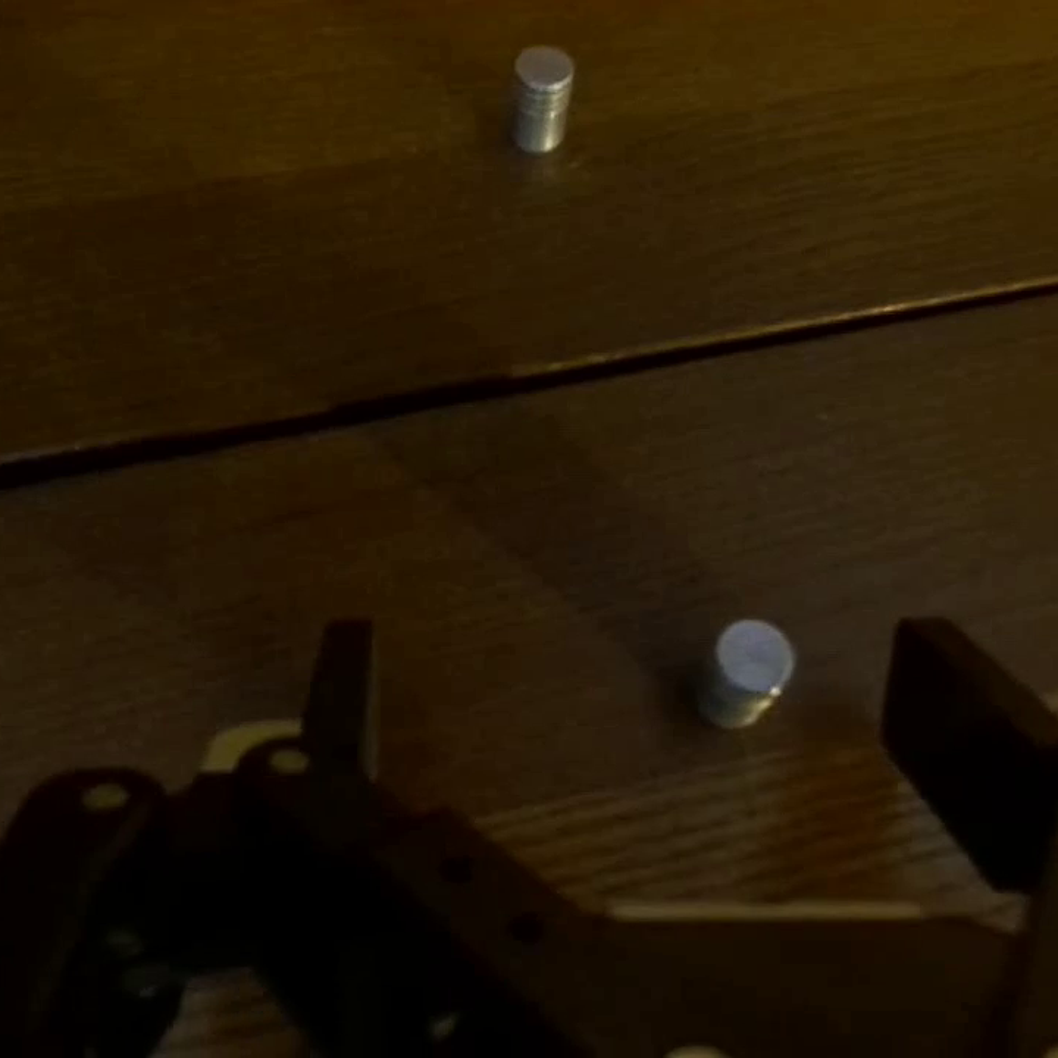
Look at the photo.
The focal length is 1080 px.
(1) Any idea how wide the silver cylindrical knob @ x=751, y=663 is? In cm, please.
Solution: 1.1 cm
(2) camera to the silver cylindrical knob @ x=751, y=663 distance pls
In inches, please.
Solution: 6.0 in
